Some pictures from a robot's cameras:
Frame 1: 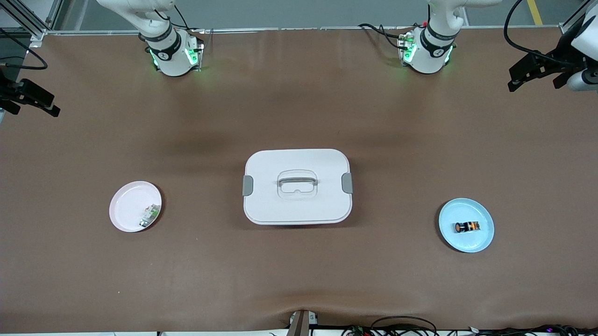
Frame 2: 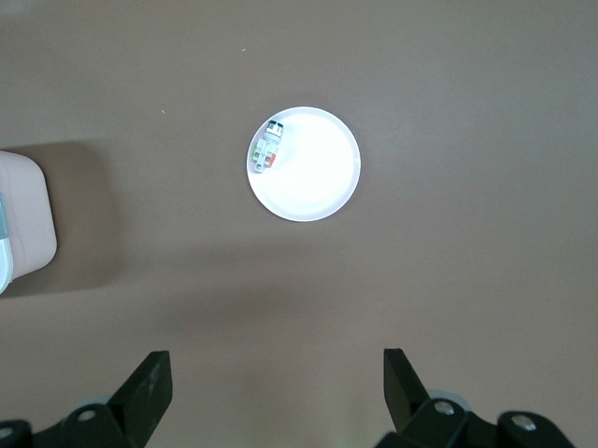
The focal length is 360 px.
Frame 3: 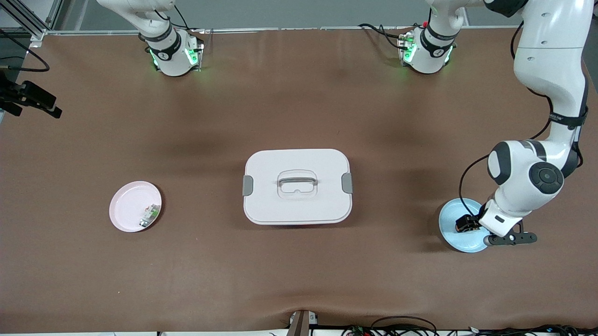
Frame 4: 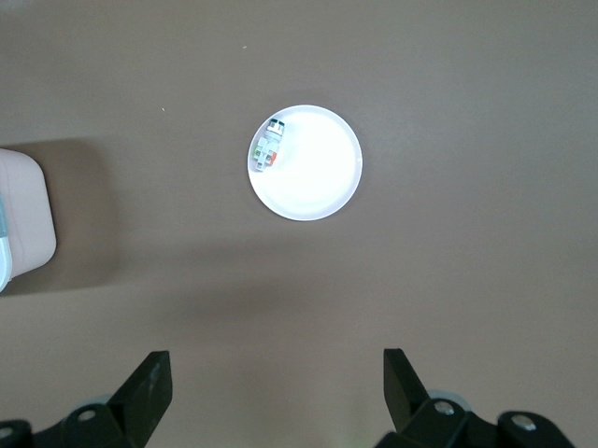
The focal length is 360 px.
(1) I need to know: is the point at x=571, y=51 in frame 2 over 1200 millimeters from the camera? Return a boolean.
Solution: False
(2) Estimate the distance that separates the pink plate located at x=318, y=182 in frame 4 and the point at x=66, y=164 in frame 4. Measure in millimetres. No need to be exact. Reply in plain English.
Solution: My estimate is 427 millimeters.
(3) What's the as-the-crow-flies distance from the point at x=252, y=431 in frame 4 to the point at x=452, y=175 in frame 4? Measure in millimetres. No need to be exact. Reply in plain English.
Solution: roughly 576 millimeters
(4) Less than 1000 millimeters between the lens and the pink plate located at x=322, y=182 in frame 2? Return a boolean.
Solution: True
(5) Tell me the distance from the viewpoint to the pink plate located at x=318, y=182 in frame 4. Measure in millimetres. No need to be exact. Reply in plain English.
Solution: I'd say 599 millimeters.
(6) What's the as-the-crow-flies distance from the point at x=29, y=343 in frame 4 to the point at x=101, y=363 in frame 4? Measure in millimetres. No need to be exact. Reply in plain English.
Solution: About 137 millimeters apart.
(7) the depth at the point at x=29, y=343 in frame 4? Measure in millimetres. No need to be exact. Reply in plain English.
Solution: Maybe 649 millimeters.
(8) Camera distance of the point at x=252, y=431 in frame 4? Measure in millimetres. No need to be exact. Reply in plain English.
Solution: Close to 658 millimeters.
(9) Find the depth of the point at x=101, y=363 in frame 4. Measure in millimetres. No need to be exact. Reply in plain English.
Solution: The camera is 650 millimeters from the point at x=101, y=363 in frame 4.
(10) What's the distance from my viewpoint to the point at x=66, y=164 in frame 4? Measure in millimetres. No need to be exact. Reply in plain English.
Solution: It's roughly 608 millimeters from the lens.
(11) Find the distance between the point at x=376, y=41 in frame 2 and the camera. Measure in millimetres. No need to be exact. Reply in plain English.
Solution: 575 millimeters from the camera.
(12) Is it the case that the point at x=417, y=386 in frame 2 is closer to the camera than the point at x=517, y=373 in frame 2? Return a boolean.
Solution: True
